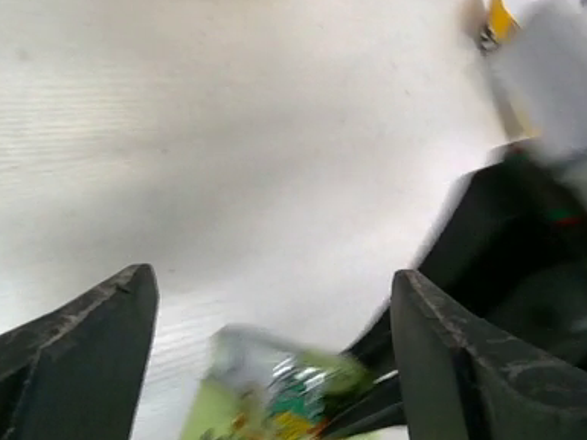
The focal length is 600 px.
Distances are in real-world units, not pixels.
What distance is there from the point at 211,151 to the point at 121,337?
25.1cm

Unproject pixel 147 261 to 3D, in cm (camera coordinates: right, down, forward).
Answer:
(-8.3, 2.3, 33.8)

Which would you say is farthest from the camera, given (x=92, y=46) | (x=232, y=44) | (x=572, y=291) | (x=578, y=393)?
(x=232, y=44)

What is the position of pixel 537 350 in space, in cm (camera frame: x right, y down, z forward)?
(3.7, 2.0, 9.1)

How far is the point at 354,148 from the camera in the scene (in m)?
0.44

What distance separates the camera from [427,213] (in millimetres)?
488

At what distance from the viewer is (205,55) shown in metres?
0.36

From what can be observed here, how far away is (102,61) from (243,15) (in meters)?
0.10

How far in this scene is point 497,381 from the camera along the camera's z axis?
0.255ft

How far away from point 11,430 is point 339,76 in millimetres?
385

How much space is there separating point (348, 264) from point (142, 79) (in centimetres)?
19.2

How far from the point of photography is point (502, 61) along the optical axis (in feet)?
0.49

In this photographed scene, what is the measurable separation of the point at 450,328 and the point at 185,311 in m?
0.27

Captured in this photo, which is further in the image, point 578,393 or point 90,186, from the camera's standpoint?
point 90,186

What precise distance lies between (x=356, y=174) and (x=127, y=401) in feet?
1.08

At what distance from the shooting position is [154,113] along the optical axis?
343 millimetres

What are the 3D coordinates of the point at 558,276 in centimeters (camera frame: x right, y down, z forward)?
(7.6, 1.6, 17.1)

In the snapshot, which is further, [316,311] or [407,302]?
[316,311]

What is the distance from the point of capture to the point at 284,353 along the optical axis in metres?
0.21

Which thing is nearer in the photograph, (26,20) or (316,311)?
(26,20)

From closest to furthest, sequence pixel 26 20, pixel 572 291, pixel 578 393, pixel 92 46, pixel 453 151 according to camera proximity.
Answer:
1. pixel 578 393
2. pixel 572 291
3. pixel 26 20
4. pixel 92 46
5. pixel 453 151

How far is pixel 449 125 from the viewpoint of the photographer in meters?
0.51

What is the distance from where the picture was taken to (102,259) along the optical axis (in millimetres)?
322
